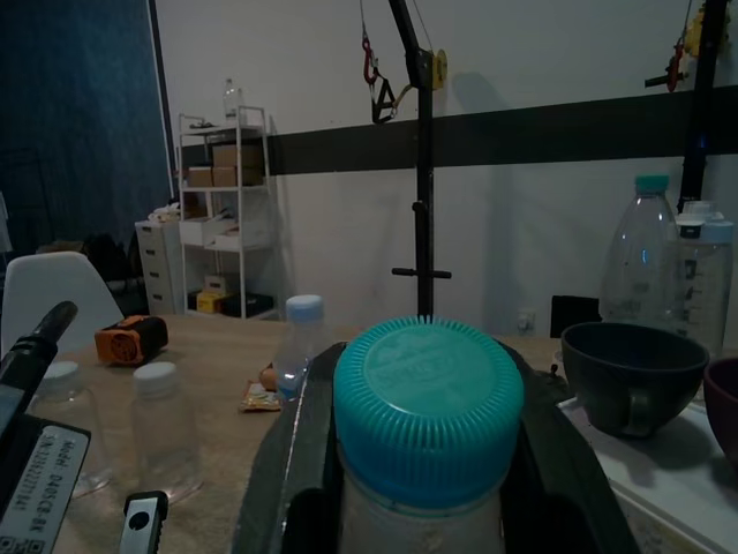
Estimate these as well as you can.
farther from camera: the point at (341,429) than the point at (609,406)? Write 1 for yes and 0 for no.
0
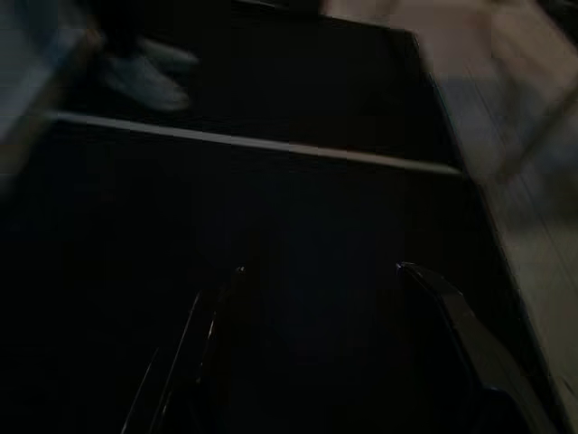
farther from camera: the point at (153,419) than the point at (139,140)? Write 1 for yes and 0 for no.
0
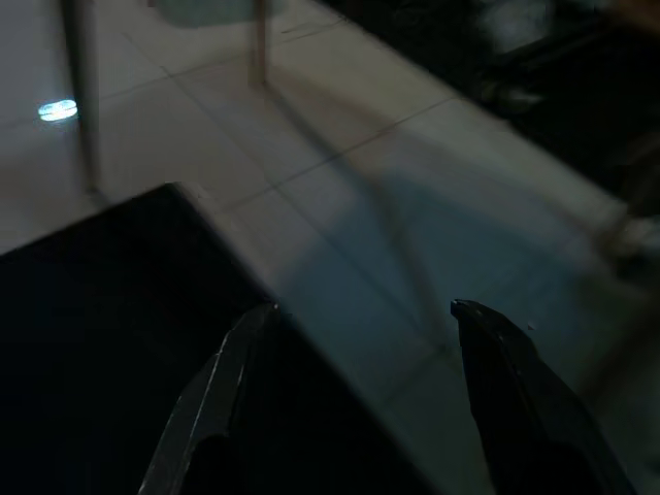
farther from camera: the point at (286,191) than the point at (401,336)? Write 1 for yes and 0 for no.
1
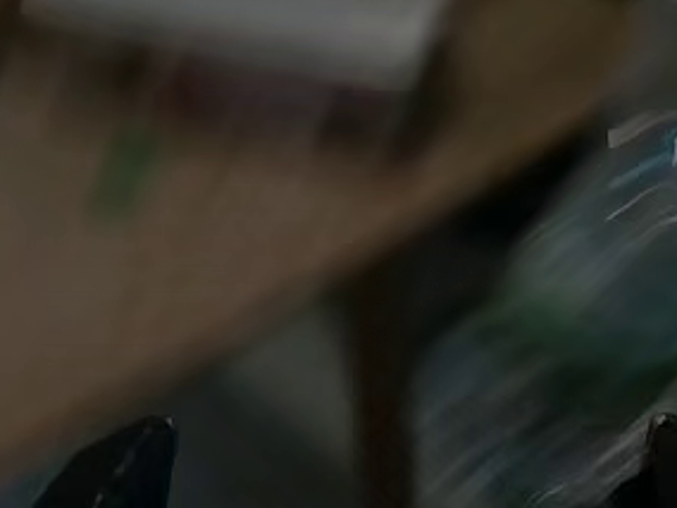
farther from camera: the point at (184,98) than the point at (194,358)? Write 1 for yes and 0 for no.
1
